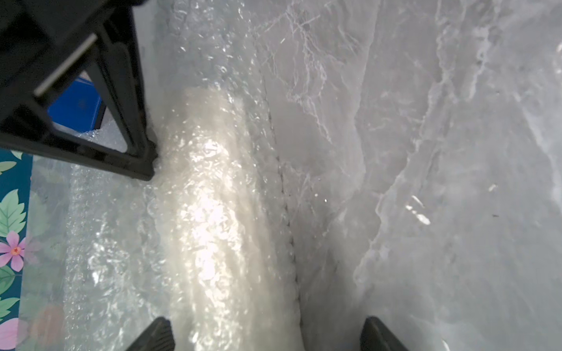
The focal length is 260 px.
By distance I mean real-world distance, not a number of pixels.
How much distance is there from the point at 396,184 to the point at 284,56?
0.381 ft

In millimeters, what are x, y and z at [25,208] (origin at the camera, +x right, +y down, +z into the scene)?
(-461, 56, 458)

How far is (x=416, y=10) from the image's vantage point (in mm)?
146

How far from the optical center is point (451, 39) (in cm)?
13.4

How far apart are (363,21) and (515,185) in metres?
0.113

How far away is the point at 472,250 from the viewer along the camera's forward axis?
116mm

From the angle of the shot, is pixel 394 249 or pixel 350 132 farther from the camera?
pixel 350 132

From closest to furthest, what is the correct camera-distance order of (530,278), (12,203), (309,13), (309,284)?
(530,278), (309,284), (309,13), (12,203)

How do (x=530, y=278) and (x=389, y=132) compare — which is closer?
(x=530, y=278)

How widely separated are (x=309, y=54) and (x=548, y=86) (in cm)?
12.0

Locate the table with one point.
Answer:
[477, 147]

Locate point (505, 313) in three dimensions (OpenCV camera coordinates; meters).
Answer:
(0.089, 0.051, 0.107)

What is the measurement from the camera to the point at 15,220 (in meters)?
0.446

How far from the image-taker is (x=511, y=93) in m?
0.118

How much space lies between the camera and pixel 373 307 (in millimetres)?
133

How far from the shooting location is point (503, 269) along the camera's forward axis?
10.9 cm

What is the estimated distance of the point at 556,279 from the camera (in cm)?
10.1
